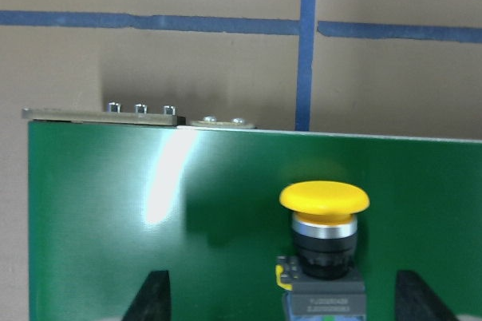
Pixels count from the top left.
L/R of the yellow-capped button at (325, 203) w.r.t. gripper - Right
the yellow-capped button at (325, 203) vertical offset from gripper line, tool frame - 1.1 in up
